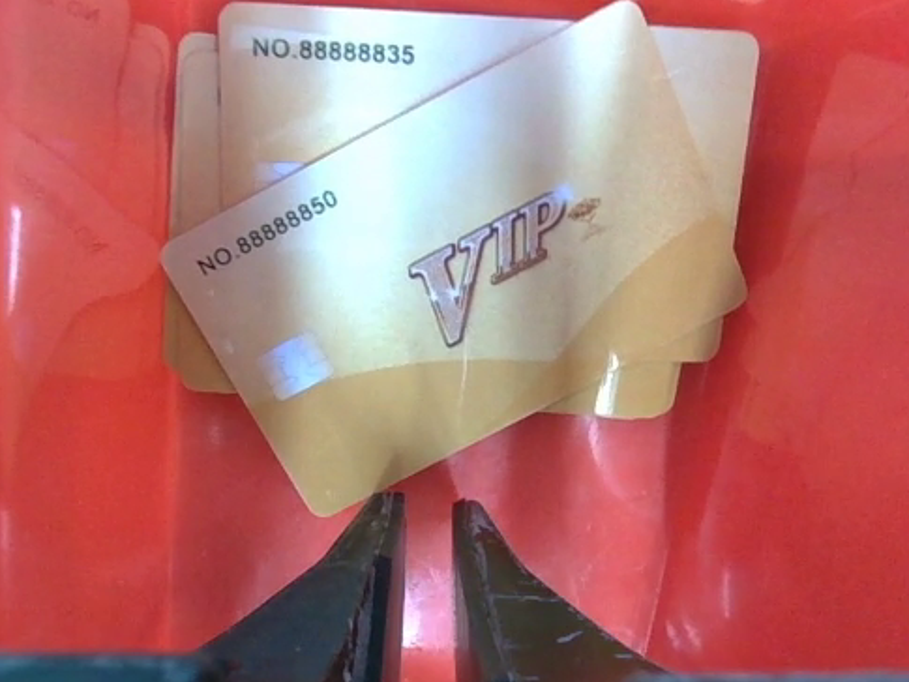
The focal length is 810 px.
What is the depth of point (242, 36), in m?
0.123
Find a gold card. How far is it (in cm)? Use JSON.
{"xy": [488, 255], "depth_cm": 13.2}
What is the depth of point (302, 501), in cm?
15.2
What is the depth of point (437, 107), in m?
0.126
